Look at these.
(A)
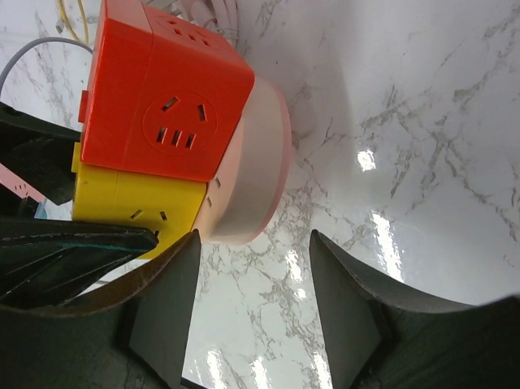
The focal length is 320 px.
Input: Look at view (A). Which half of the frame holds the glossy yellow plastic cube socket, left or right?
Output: left
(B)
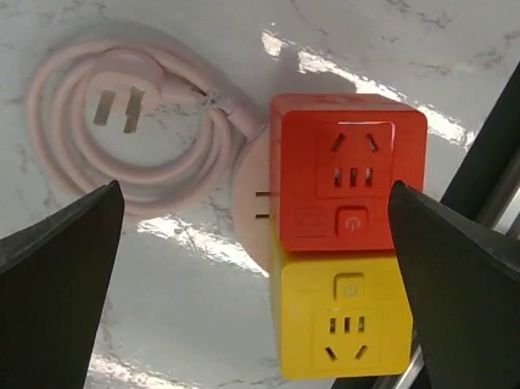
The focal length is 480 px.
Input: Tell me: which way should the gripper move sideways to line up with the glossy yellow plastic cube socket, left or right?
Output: right
